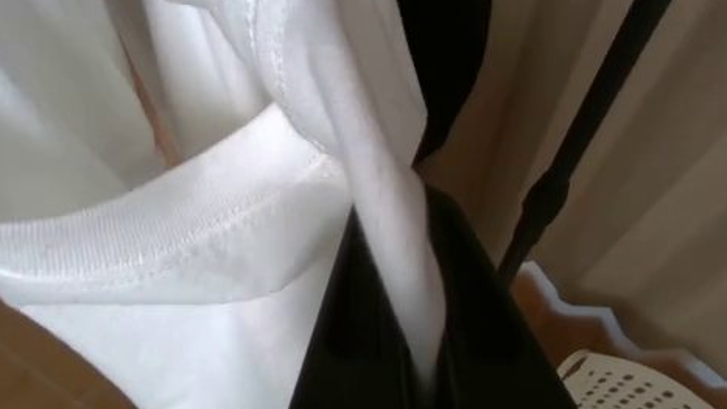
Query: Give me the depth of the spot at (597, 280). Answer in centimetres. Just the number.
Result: 112.5
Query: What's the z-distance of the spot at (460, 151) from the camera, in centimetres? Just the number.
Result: 107.7
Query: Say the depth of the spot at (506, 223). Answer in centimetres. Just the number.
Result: 113.1
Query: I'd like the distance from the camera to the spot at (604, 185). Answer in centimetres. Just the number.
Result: 94.9
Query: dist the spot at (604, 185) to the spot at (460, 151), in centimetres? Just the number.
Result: 29.4
